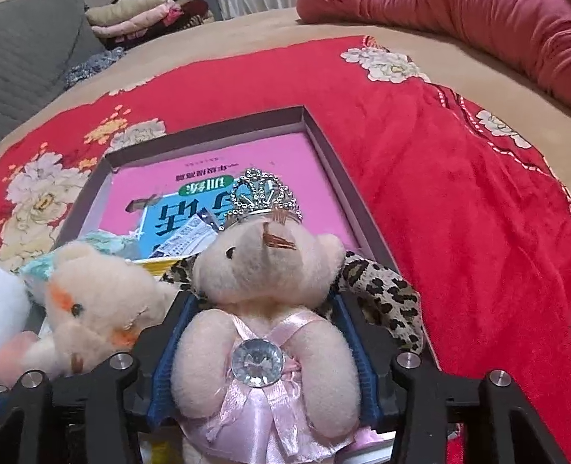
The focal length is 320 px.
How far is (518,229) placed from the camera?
0.181 metres

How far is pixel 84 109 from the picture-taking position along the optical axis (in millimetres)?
584

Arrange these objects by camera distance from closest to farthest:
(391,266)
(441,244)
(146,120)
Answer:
1. (391,266)
2. (441,244)
3. (146,120)

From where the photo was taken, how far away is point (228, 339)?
90 mm

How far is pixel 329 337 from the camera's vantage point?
0.298ft

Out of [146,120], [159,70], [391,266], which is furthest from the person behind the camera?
[159,70]

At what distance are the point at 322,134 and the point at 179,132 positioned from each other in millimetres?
149

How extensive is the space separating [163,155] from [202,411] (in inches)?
11.50

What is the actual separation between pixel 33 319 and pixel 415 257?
0.252 m

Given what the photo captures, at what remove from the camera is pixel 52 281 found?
4.24 inches

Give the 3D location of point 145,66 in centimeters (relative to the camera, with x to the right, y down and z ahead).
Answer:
(-43.0, -51.1, 82.9)

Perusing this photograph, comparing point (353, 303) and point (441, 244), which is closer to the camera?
point (353, 303)

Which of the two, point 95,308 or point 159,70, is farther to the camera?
point 159,70

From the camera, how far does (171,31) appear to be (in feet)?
5.040

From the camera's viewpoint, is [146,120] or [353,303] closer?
[353,303]

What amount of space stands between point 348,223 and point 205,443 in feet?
0.575

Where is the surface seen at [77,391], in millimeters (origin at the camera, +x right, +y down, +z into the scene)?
(-53, 43, 63)

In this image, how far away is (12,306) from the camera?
0.147 metres

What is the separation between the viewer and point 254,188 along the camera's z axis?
0.133 metres

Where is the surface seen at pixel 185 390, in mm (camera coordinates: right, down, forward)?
(-26, 43, 76)

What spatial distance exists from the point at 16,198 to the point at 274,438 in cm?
52.8

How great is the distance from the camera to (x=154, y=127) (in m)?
0.420

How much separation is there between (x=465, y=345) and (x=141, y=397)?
148mm
